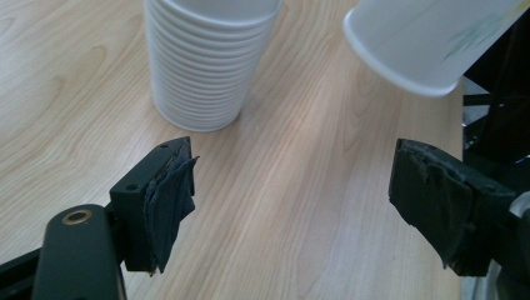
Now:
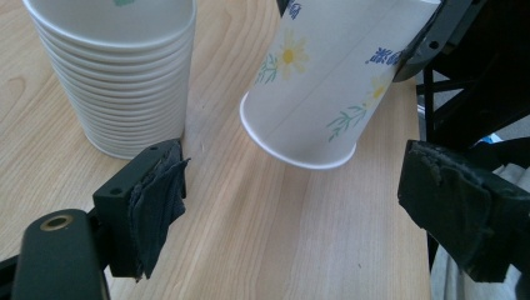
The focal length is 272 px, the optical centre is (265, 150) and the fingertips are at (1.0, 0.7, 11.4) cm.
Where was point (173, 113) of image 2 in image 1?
[241, 91]
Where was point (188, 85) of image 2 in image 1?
[255, 68]
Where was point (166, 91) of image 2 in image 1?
[241, 71]
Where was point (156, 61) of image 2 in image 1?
[239, 41]
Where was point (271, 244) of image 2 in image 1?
[314, 225]
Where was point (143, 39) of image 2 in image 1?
[232, 18]
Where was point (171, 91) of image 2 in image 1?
[244, 71]
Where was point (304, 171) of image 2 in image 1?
[348, 162]
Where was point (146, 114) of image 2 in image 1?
[219, 89]
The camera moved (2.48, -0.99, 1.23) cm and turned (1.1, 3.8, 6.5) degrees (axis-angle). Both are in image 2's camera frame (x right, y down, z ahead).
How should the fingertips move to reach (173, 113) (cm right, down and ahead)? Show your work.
In image 1: (241, 91)
Lens distortion: small
Corrected for the turn = (241, 91) rotated by (-1.1, -3.8, -6.5) degrees = (217, 100)
Disparity in x = 217 − 173 = 44 px
Pixels from centre = 217 − 265 = -48 px
Depth = (focal length × move right − pixels from centre × move ahead) ÷ disparity = (272 × 2.48 − (-48) × 1.23) ÷ 44 = (674.56 − (-59.04)) ÷ 44 = 733.6 ÷ 44 = 16.7 cm
Right of the camera = (x − centre x) × depth ÷ focal length = (173 − 265) × 16.7 ÷ 272 = -5.6 cm
Down from the camera = (y − centre y) × depth ÷ focal length = (113 − 150) × 16.7 ÷ 272 = -2.3 cm
Offset = (right, down, depth) − fingertips = (-5.6, -2.3, 16.7) − (1.0, 0.7, 11.4) = (-6.6, -3.0, 5.3) cm
Would the fingertips close on that exact spot? no
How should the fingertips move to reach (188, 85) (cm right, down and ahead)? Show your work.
In image 1: (255, 68)
Lens distortion: small
Corrected for the turn = (255, 68) rotated by (-1.1, -3.8, -6.5) degrees = (228, 76)
Disparity in x = 228 − 188 = 40 px
Pixels from centre = 228 − 265 = -37 px
Depth = (focal length × move right − pixels from centre × move ahead) ÷ disparity = (272 × 2.48 − (-37) × 1.23) ÷ 40 = (674.56 − (-45.51)) ÷ 40 = 720.07 ÷ 40 = 18.0 cm
Right of the camera = (x − centre x) × depth ÷ focal length = (188 − 265) × 18.0 ÷ 272 = -5.1 cm
Down from the camera = (y − centre y) × depth ÷ focal length = (85 − 150) × 18.0 ÷ 272 = -4.3 cm
Offset = (right, down, depth) − fingertips = (-5.1, -4.3, 18.0) − (1.0, 0.7, 11.4) = (-6.1, -5.0, 6.6) cm
Would the fingertips close on that exact spot? no
